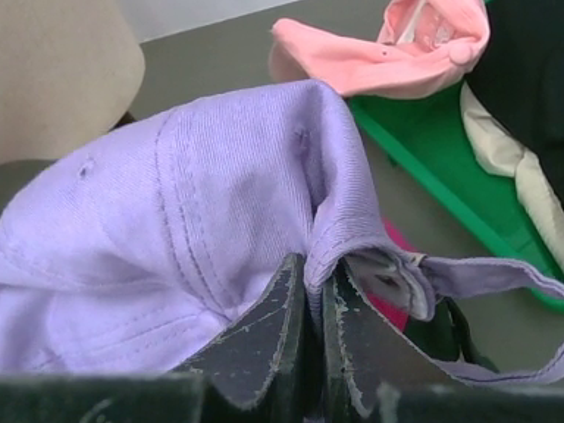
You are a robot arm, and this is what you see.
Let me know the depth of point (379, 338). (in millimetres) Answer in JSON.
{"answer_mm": 90}
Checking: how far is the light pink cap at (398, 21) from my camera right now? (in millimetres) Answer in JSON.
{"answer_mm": 495}
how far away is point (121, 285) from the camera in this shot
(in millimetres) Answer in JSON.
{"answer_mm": 184}
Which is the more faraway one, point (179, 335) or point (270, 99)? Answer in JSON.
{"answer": "point (179, 335)"}
